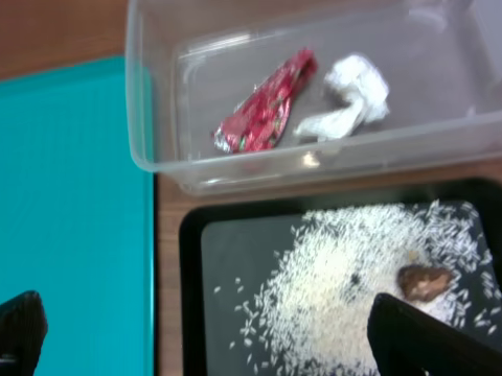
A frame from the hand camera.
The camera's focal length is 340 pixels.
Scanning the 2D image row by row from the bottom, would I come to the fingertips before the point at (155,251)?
Yes.
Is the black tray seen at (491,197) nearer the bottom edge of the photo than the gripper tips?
No.
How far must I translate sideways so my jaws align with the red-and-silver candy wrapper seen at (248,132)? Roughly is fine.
0.04 m right.
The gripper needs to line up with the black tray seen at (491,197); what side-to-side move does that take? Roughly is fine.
0.23 m right.
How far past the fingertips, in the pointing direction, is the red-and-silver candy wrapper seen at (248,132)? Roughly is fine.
0.26 m.
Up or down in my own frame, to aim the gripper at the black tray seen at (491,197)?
Down.
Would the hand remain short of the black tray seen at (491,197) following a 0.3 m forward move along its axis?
No.
